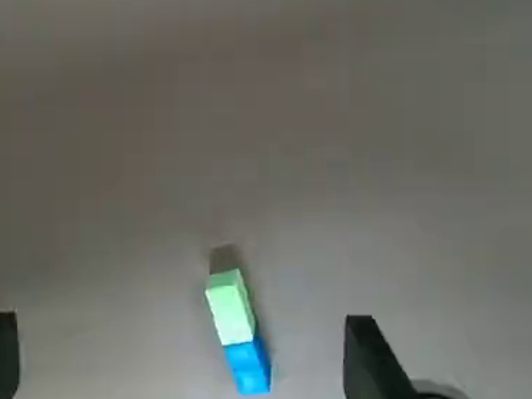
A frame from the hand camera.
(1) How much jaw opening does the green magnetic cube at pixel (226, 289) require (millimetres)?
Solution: 23 mm
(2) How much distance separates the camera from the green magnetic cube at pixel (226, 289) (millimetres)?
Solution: 332 mm
